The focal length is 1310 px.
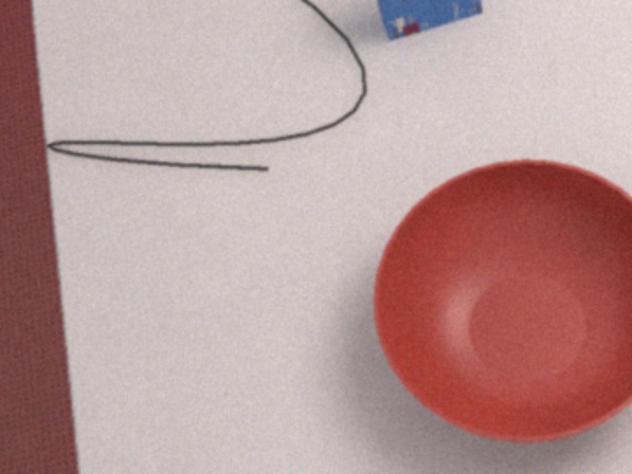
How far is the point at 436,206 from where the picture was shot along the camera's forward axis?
0.847 m

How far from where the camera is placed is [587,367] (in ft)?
2.711

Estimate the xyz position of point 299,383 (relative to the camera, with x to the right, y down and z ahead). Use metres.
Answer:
(-0.011, 0.097, 0.862)

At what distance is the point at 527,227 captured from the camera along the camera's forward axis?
2.836 feet

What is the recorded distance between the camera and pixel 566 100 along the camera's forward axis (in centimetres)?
92.0

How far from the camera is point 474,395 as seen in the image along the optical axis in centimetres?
82.5

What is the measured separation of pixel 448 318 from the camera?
85.7cm

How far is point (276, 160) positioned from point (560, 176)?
0.212 m

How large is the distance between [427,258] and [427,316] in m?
0.038

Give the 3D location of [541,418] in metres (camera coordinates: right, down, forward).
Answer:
(0.141, 0.113, 0.805)

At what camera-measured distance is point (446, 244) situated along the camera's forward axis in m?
0.862

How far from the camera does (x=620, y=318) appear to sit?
2.724 feet
